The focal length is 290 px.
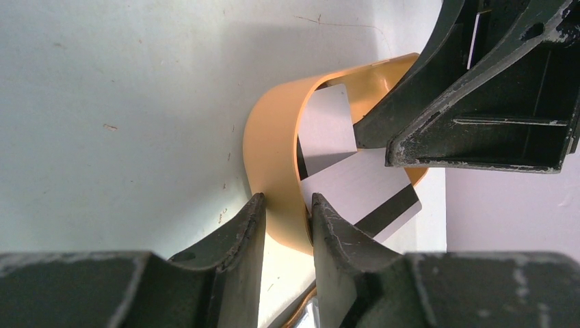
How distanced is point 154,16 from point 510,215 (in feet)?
2.105

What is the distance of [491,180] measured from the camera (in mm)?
544

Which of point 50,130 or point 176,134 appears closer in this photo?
point 50,130

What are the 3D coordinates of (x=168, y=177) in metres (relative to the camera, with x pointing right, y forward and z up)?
(-0.053, 0.127, -0.005)

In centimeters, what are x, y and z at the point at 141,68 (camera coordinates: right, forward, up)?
(-6.0, 11.7, 3.9)

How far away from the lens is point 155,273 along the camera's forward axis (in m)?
0.035

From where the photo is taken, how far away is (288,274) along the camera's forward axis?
192 millimetres

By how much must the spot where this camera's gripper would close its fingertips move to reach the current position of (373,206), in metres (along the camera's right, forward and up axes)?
(0.050, 0.025, -0.007)

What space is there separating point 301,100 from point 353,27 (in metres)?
0.147

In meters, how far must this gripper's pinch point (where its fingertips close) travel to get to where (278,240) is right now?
0.025

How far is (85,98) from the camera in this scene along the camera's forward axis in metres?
0.103

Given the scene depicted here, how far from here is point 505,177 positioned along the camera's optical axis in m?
0.529

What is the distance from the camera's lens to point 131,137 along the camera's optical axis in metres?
0.115

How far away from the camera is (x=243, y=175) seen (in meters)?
0.160

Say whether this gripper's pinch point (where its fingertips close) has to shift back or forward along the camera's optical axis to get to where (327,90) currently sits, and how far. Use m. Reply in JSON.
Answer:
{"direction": "forward", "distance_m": 0.021}

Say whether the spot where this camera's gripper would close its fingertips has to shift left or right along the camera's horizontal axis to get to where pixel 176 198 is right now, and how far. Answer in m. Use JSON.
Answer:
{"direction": "left", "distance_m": 0.050}

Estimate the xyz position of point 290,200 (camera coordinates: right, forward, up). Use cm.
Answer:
(-0.1, 13.6, -1.6)

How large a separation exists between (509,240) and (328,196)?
568 mm

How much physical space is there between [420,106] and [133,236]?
0.168m

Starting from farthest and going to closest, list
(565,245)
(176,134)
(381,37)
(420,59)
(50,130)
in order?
(565,245), (381,37), (420,59), (176,134), (50,130)

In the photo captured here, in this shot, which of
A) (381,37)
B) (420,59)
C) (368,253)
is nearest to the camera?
(368,253)

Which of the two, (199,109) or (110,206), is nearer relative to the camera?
(110,206)

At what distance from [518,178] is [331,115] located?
1.689 feet

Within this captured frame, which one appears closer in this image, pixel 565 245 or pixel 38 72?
pixel 38 72

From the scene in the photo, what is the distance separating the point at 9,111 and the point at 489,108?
0.613ft

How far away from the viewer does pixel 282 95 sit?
0.499 feet

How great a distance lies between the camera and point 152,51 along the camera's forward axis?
12.0 cm
